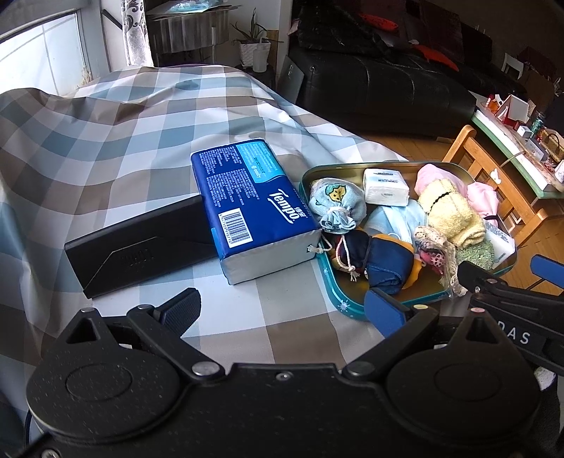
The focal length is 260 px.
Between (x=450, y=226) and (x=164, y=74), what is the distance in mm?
722

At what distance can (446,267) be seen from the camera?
0.723 feet

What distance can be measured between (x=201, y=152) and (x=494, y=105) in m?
1.801

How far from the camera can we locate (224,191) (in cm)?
25.4

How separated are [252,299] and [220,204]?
97mm

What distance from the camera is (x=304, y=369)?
6.2 centimetres

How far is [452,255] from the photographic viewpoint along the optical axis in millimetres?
242

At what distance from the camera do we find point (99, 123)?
421 mm

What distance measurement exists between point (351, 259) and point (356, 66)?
3.254 ft

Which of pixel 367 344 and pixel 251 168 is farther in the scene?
pixel 251 168

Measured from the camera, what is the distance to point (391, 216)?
0.983ft

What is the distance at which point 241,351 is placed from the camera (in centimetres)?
21.7

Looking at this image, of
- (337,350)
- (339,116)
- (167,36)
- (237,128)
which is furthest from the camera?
(339,116)

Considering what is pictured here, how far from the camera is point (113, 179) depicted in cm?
34.1

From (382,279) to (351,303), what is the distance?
0.130ft

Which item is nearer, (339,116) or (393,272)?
(393,272)

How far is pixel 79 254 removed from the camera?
0.683ft

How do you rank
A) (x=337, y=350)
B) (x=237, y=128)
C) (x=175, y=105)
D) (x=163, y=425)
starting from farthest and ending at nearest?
(x=175, y=105)
(x=237, y=128)
(x=337, y=350)
(x=163, y=425)

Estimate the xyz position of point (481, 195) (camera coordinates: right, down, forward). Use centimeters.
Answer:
(28.5, -4.9, 30.0)

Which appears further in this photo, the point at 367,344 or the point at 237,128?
the point at 237,128

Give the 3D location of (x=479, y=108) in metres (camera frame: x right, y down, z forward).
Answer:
(1.129, -0.701, 1.087)

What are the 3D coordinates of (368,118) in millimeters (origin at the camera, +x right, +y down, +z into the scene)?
(386, -507, 1082)

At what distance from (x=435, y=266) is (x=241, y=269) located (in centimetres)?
19.3
